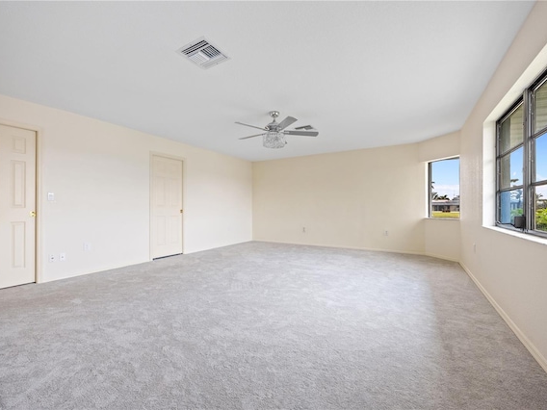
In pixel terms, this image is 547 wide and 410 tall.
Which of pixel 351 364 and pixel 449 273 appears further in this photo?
pixel 449 273

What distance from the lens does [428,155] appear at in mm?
5489

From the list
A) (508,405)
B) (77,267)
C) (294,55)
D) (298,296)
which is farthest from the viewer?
(77,267)

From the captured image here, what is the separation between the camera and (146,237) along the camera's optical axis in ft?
16.0

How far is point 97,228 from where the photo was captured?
13.5ft

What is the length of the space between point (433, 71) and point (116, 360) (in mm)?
3749

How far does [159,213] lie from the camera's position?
5.18 m

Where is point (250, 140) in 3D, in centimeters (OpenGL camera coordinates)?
(-47, 133, -536)

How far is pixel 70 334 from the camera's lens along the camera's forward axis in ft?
6.81

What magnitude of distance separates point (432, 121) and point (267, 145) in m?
2.73

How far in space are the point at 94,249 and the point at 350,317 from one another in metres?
3.90

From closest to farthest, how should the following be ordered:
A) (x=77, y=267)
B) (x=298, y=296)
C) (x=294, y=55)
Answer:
(x=294, y=55) → (x=298, y=296) → (x=77, y=267)

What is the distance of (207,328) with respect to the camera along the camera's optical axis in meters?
2.23

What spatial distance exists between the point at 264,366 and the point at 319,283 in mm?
1970

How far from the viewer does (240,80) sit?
2829mm

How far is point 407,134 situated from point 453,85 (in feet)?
6.76

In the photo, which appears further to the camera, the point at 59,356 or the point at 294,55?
the point at 294,55

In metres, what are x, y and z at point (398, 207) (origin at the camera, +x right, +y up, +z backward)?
(2.76, -0.06, -5.95)

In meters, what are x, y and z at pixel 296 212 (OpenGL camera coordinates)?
(0.61, -0.20, -7.32)

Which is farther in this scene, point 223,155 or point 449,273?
point 223,155

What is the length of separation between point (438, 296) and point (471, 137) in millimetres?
2466

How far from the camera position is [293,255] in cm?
555

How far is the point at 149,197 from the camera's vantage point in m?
4.96
